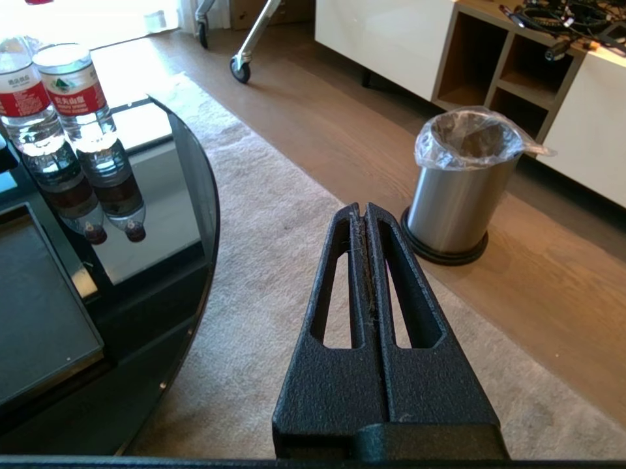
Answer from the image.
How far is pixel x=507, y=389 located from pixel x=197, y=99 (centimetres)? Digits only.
137.0
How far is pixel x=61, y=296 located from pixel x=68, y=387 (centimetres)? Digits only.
10.2
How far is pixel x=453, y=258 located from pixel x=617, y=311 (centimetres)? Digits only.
39.3
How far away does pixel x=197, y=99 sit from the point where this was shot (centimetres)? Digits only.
158.2
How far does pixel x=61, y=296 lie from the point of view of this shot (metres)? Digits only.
0.435
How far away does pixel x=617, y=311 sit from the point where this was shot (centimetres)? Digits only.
96.8
